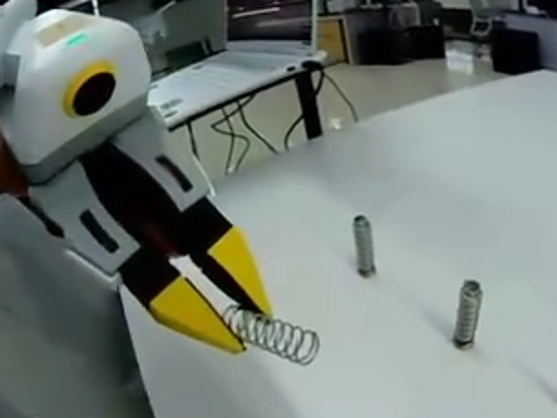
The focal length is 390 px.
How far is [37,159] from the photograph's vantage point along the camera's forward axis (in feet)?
0.480

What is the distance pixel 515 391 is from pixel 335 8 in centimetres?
581.2

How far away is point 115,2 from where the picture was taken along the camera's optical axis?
518.3 cm

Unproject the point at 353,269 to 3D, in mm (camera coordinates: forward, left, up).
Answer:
(352, -70, -56)

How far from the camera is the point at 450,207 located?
0.405 m

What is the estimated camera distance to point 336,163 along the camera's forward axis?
1.838 ft

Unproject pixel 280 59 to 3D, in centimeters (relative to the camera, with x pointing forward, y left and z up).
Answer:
(56.7, 0.0, 23.2)

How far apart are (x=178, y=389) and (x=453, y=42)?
5470mm

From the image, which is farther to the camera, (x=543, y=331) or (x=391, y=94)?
(x=391, y=94)

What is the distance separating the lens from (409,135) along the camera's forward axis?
59.9cm

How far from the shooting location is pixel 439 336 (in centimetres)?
26.2

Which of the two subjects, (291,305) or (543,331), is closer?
(543,331)

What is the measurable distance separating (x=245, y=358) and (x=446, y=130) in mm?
501

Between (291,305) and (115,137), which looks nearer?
(115,137)

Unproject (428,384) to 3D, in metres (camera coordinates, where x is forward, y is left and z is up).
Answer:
(0.230, -0.102, -0.118)

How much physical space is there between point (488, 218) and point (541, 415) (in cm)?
23.5

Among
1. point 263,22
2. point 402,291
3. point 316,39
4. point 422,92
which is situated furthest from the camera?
point 422,92

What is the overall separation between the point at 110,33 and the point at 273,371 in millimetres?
246

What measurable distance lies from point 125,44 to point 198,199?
0.085 m

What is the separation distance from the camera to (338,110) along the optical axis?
3.331 meters

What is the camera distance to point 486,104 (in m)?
0.682

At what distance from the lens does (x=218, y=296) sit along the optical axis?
1.199 feet

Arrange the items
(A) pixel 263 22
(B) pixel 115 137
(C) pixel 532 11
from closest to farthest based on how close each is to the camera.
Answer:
(B) pixel 115 137 < (A) pixel 263 22 < (C) pixel 532 11
